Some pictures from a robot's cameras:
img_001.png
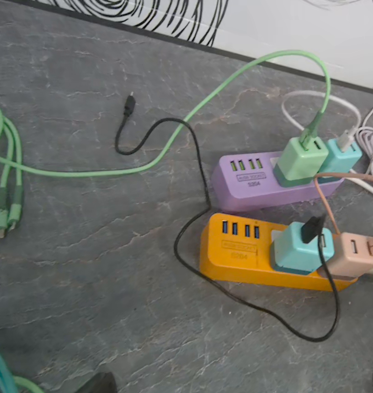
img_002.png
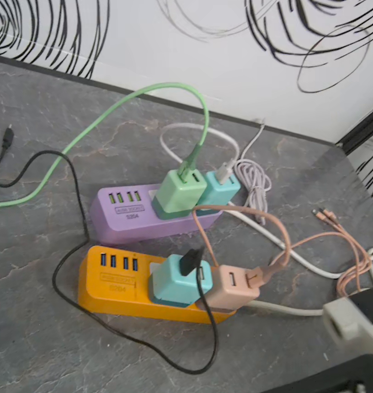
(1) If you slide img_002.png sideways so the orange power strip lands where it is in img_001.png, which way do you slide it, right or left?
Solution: Right
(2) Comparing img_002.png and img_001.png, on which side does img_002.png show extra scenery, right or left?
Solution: Right
